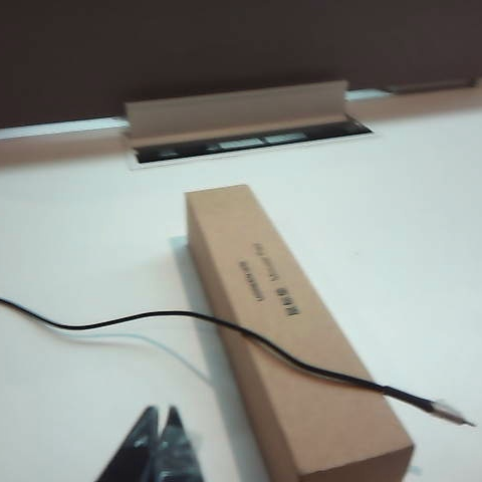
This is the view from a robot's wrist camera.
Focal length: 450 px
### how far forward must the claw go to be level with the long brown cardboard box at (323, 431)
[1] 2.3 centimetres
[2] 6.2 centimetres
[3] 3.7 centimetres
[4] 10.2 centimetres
4

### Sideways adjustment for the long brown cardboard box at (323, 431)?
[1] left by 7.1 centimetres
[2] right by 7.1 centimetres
2

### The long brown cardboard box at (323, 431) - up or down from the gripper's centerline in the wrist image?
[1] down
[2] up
1

